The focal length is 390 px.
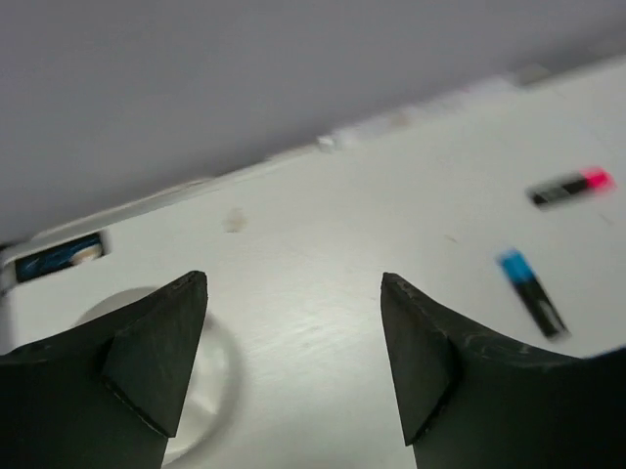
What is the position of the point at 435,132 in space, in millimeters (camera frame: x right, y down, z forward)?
(181, -147, 532)

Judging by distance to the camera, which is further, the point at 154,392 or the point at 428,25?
the point at 428,25

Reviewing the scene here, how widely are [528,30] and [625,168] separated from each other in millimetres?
232

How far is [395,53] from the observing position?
1.387 ft

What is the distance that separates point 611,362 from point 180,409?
4.57 inches

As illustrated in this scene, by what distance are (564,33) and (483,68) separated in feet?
0.368

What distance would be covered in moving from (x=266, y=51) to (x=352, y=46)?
9.3 centimetres

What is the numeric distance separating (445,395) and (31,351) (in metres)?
0.083

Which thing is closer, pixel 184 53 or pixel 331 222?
pixel 184 53

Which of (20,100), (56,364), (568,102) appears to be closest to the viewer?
(56,364)

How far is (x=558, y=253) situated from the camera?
467mm

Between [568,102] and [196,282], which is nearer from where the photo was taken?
[196,282]

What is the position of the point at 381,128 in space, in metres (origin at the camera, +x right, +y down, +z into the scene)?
(0.107, -0.153, 0.536)

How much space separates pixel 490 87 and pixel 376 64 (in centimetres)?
22.7

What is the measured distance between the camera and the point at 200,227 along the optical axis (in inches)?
18.40

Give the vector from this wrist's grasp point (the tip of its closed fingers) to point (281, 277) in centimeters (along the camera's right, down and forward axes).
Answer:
(-2.3, 2.8, 29.7)

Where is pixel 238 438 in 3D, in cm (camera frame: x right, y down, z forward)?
(-6.7, 20.0, 38.1)

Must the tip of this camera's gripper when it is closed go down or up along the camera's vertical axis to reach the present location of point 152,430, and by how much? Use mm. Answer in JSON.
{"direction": "down", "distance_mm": 33}

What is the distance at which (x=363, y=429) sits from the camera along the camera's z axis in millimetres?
387

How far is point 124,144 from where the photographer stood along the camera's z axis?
0.405 m

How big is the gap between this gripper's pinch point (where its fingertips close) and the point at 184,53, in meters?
0.275

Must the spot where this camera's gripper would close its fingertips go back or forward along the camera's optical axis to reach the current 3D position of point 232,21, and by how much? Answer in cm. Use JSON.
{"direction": "forward", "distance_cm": 17.2}

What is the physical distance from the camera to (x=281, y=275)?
1.468 feet

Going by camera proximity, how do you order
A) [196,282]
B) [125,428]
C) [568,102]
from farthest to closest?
[568,102] > [196,282] > [125,428]

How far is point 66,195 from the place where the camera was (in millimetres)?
444

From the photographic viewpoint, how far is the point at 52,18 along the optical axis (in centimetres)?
27.0

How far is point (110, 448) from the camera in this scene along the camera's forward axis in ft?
0.263
